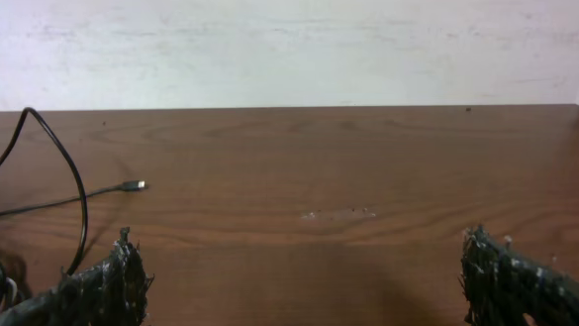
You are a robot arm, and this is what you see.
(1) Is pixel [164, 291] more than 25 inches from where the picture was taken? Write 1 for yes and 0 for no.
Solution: 0
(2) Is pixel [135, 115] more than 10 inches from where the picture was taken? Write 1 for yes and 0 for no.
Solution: 1
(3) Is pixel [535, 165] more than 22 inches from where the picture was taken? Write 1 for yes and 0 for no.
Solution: 0
